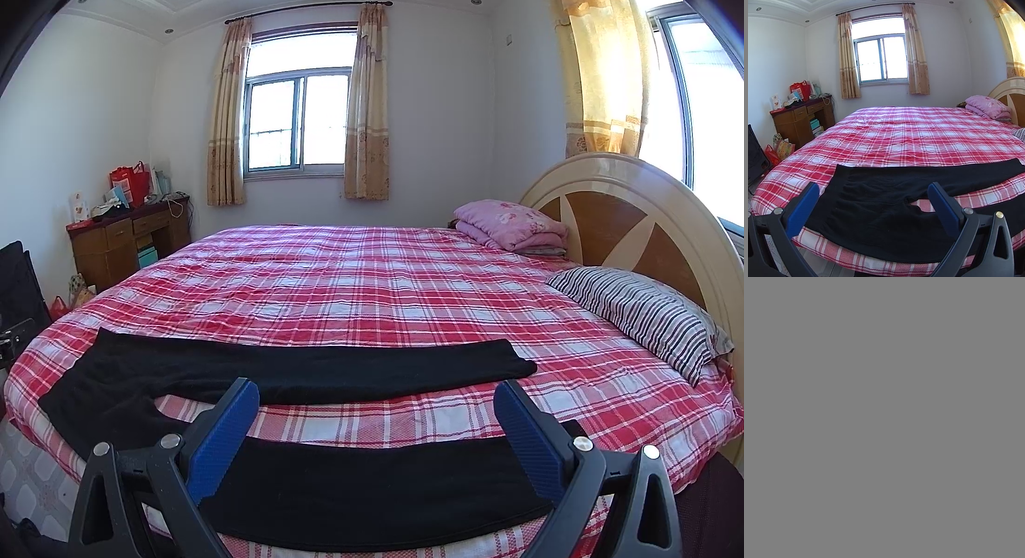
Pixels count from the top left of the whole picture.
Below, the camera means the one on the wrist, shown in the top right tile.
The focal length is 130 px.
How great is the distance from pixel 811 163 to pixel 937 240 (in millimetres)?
525

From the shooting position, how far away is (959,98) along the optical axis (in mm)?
2139

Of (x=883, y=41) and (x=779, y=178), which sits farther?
(x=883, y=41)

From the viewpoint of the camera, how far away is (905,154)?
21.65 inches

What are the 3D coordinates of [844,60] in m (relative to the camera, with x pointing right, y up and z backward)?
(-0.746, 1.487, -2.063)

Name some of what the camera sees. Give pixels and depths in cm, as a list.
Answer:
- bed (919,136): 72.3 cm

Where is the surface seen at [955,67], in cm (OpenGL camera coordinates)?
(132.2, 133.0, -194.1)

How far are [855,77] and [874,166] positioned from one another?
7.245 feet

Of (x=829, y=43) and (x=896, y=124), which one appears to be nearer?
(x=896, y=124)

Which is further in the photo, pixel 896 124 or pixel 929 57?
pixel 929 57

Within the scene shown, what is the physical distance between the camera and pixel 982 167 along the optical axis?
1.350 feet

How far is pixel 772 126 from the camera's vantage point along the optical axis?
1.50 meters

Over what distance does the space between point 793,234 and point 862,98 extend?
2.56 metres

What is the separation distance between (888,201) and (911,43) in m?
2.40

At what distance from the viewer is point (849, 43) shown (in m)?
1.94

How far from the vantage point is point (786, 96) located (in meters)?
1.76

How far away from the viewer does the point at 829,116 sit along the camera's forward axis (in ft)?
7.89

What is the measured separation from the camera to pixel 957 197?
314 mm
